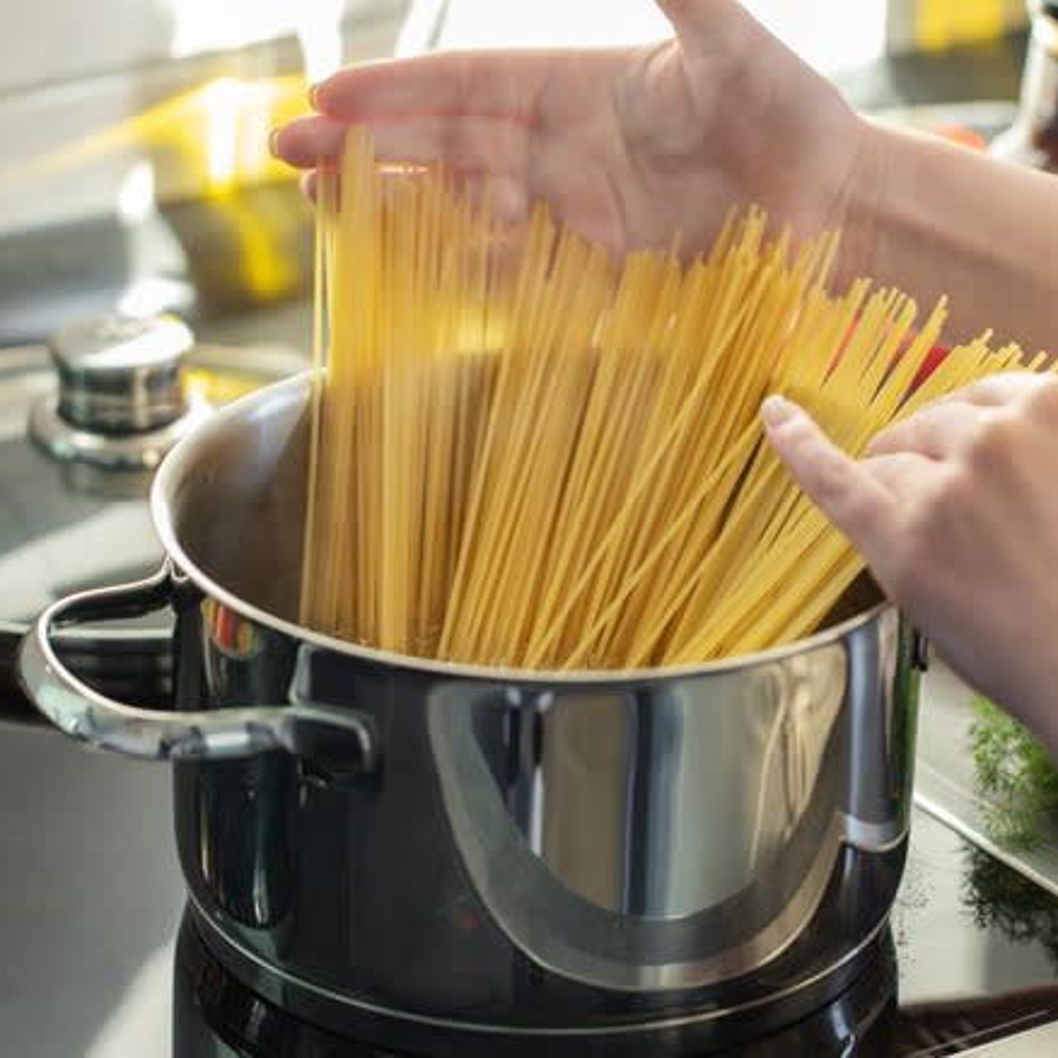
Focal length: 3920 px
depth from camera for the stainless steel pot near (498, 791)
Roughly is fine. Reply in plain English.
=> Estimated at 1.1 meters.
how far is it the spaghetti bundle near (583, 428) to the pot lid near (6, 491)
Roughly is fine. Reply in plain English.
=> It's about 0.3 meters.
